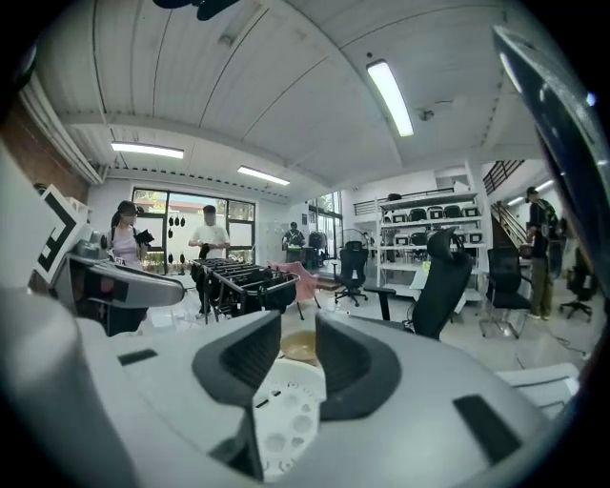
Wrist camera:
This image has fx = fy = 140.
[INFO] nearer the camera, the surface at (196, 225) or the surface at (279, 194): the surface at (196, 225)
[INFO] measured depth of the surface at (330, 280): 12 feet
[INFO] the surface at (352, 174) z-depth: 11 feet
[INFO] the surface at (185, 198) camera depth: 10 feet
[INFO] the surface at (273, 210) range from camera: 15 feet
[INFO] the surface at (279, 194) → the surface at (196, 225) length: 9 feet
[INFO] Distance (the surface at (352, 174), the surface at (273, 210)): 9 feet
